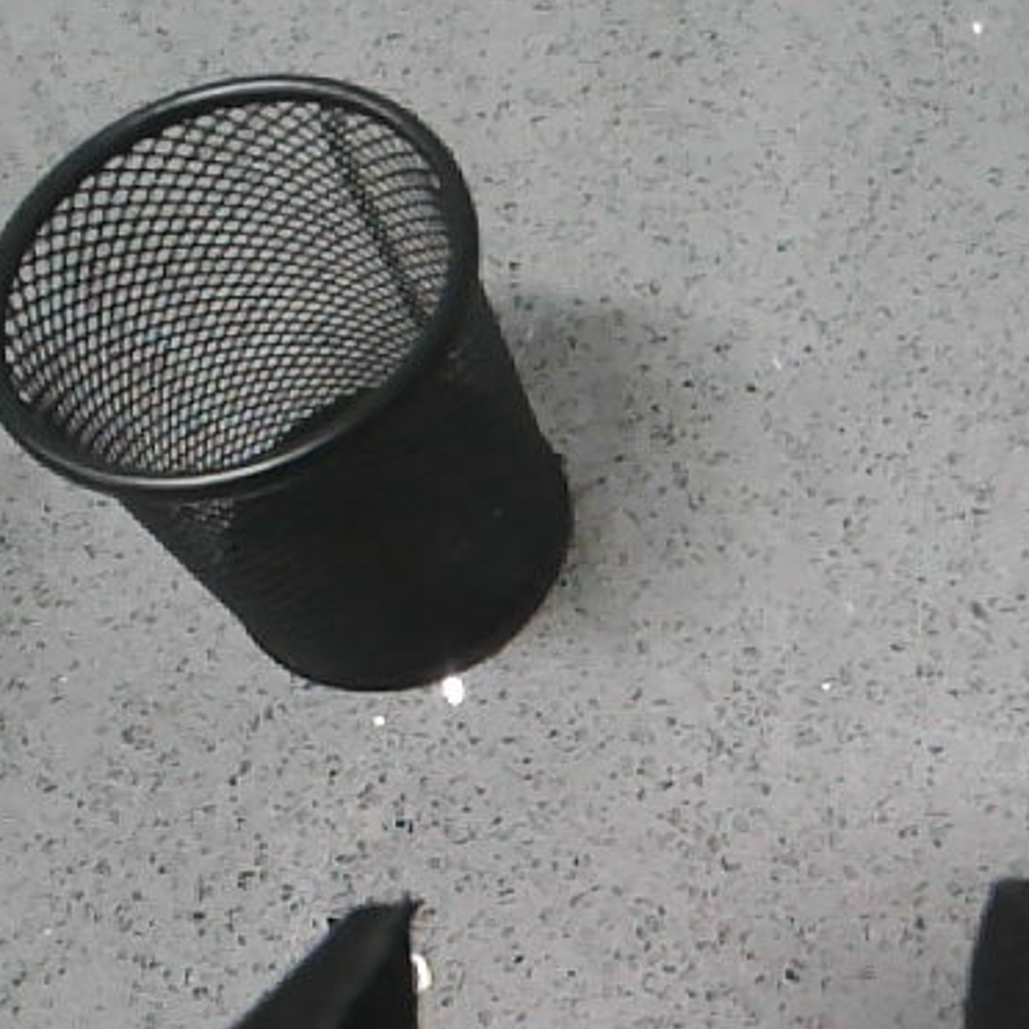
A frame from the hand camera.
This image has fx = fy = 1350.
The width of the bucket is 83 millimetres.
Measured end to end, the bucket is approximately 126 millimetres.
